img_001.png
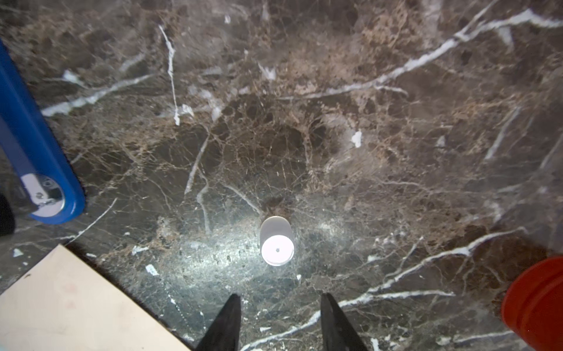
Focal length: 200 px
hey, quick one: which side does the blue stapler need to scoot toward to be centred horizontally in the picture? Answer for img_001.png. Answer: right
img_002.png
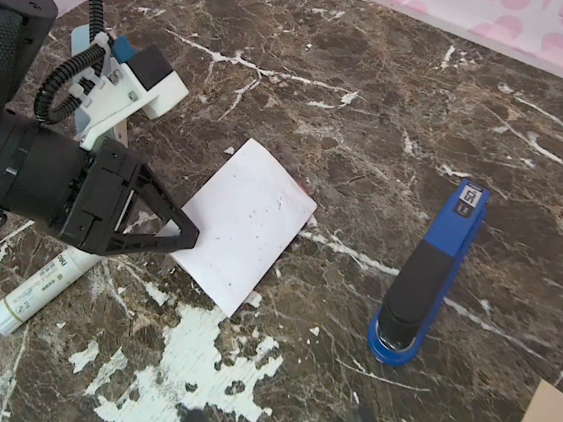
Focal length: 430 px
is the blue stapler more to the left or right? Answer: right
